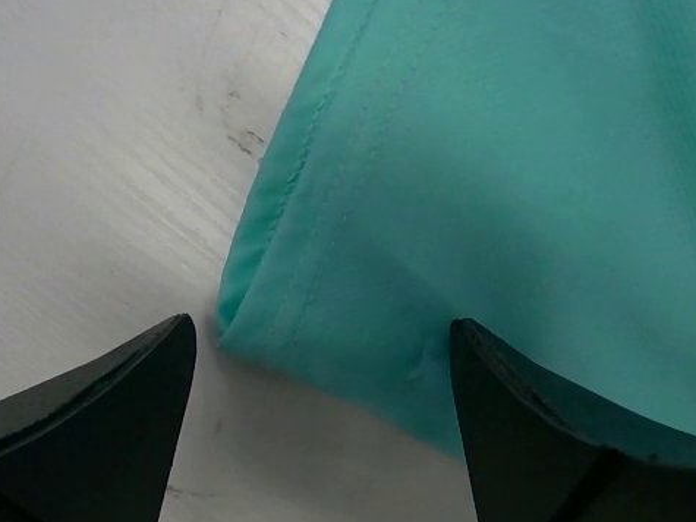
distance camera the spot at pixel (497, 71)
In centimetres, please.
around 14.0 centimetres
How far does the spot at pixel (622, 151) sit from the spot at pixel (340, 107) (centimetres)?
around 7.0 centimetres
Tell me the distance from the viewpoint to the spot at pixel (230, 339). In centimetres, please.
around 15.9 centimetres
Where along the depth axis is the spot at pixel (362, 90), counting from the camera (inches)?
around 5.7 inches
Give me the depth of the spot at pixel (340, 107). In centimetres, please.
around 14.6 centimetres
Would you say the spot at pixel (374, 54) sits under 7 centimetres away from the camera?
nope
